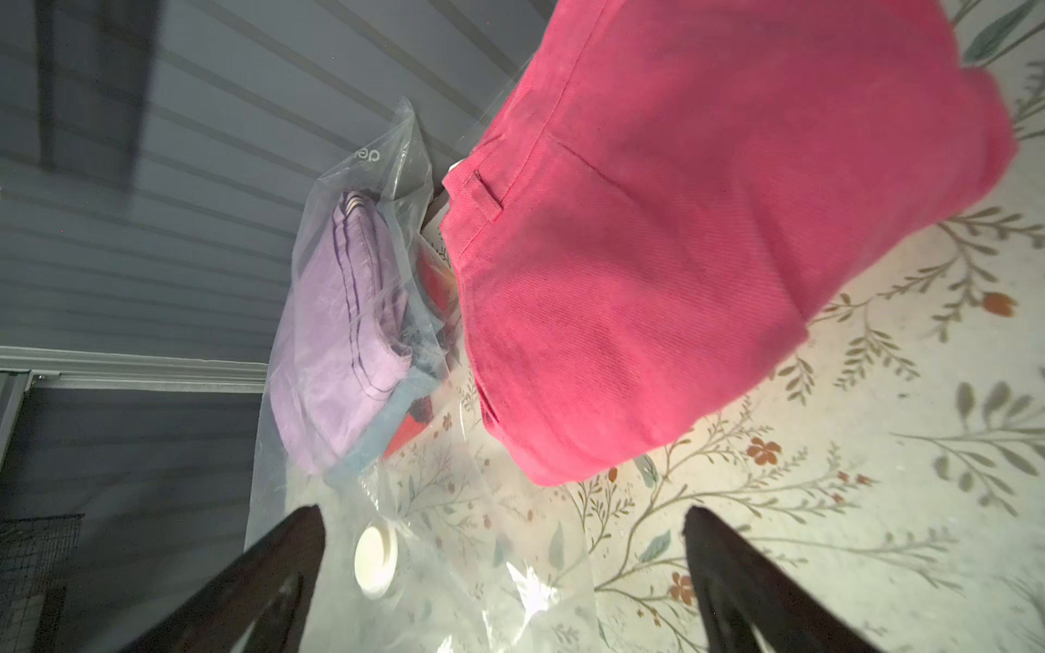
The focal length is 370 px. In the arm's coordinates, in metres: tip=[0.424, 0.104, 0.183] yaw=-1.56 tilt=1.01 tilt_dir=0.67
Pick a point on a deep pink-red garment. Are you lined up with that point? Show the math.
Deep pink-red garment: at (716, 148)
Where the gripper would land if lowered vertically: (713, 476)
Gap right in the picture ≈ 0.043 m
Gap up in the picture ≈ 0.134 m
Picture right, in the arm's axes = (cos(yaw), sin(yaw)) = (cos(-1.56), sin(-1.56)) = (0.011, -1.000)
Picture up, in the arm's axes = (-sin(yaw), cos(yaw)) = (1.000, 0.011)
Move = gap right × picture right + gap up × picture up = 0.043 × (0.011, -1.000) + 0.134 × (1.000, 0.011) = (0.134, -0.042) m
Goal = tip + move = (0.424, 0.104) + (0.134, -0.042) = (0.558, 0.062) m
Length of the move = √(0.134² + (-0.042)²) = 0.140 m
Lined up (within 0.02 m)? 0.140 ≥ 0.02, so no
